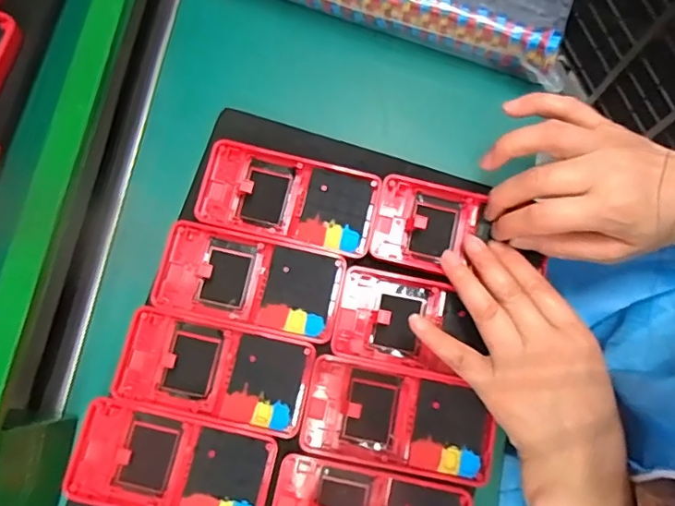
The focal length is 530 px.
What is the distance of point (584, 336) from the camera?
32.3 cm

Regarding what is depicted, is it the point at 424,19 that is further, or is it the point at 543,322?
the point at 424,19

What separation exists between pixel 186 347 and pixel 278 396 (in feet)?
0.231

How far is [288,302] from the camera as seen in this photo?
36.0 cm

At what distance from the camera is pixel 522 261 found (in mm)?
353

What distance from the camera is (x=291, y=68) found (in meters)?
0.435

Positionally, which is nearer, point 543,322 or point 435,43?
point 543,322

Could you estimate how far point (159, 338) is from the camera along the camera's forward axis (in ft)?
1.173

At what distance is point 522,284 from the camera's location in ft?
1.130

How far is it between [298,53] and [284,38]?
0.016 metres

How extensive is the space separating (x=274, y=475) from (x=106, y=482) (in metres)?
0.107

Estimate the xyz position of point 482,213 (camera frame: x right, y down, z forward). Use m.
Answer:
(0.103, -0.028, 0.376)

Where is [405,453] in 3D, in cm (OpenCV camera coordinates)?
(4.4, 12.9, 34.0)

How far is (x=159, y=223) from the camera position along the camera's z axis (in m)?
0.448

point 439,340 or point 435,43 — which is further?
point 435,43

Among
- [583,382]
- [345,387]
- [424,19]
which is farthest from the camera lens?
[424,19]

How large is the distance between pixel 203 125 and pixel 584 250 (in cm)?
30.8

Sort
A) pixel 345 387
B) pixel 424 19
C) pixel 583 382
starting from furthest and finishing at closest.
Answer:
1. pixel 424 19
2. pixel 345 387
3. pixel 583 382

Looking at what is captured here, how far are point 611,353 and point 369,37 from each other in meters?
0.296

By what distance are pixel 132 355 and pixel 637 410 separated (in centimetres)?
31.8

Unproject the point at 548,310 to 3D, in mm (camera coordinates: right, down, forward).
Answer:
(132, 36, 333)

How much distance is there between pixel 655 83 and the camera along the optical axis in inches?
33.41

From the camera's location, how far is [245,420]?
0.340 m
